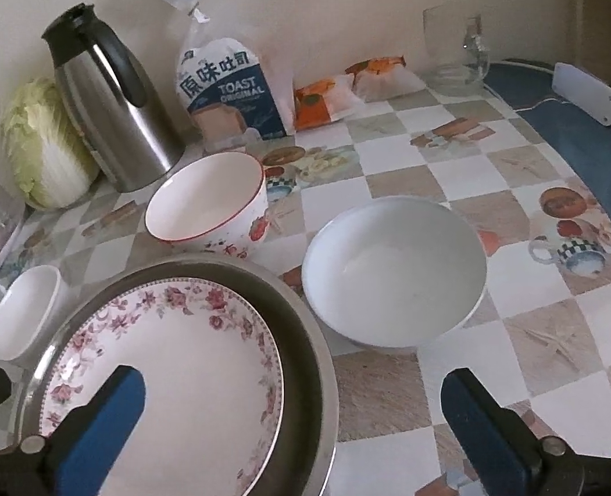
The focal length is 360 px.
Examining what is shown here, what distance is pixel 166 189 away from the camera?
12.75 inches

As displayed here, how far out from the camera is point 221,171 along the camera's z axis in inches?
13.14

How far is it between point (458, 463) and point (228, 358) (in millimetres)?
159

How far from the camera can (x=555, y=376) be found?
0.599 ft

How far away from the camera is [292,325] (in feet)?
0.645

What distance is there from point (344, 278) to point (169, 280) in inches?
4.88

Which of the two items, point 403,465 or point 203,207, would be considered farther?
point 203,207

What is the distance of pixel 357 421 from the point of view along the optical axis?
0.203 m

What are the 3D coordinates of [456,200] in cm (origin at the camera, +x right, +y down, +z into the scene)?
(13.8, -4.5, 30.5)

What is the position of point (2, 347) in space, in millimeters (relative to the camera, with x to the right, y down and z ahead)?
(-307, 97, 255)

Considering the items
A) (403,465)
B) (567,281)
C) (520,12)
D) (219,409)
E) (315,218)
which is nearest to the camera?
(403,465)

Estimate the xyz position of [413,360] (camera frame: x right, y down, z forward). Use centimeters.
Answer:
(7.2, 7.4, 22.1)

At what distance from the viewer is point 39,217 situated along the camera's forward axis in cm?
51.4

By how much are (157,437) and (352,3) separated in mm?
554

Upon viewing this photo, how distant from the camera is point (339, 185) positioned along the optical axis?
35.6 cm

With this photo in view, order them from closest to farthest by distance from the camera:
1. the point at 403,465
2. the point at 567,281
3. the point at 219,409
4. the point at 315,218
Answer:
the point at 403,465, the point at 219,409, the point at 567,281, the point at 315,218

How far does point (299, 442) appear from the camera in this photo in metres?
0.152

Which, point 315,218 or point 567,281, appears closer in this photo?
point 567,281

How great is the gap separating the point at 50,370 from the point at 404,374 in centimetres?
25.7

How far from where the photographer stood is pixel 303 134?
0.441 meters

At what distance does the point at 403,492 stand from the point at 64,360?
0.249m

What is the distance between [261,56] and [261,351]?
0.334 meters

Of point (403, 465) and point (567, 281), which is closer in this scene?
point (403, 465)
